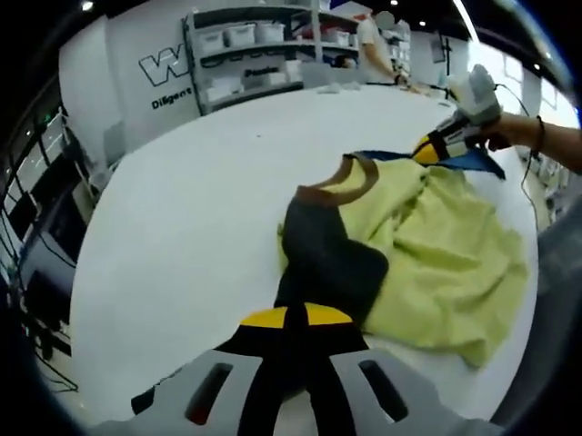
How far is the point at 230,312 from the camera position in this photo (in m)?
0.14

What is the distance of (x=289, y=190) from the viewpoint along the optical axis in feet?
0.81

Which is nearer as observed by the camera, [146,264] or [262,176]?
[146,264]

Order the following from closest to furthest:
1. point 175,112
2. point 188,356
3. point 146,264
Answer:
1. point 188,356
2. point 146,264
3. point 175,112

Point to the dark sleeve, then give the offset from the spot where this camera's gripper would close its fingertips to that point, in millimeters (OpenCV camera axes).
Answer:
[326,260], offset (25, -21, 7)

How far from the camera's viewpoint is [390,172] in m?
0.23

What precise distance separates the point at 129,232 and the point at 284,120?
1.515 feet

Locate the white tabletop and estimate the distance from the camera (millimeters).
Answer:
(190, 209), 243 millimeters

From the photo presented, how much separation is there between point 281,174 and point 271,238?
119 millimetres

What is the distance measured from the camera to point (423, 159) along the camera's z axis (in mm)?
242

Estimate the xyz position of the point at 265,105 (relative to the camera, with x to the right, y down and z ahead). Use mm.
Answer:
(-118, -456, 686)

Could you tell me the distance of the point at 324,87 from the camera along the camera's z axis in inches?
33.97

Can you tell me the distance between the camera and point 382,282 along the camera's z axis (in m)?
0.13

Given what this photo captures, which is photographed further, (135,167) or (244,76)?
(244,76)

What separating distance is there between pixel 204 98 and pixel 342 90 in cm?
138.5

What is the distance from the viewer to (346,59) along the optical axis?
1798 millimetres

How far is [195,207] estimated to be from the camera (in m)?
0.24

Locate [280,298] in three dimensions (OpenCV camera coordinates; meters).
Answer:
(-0.010, 0.057, 0.129)

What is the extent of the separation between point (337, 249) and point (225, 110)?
0.91 meters
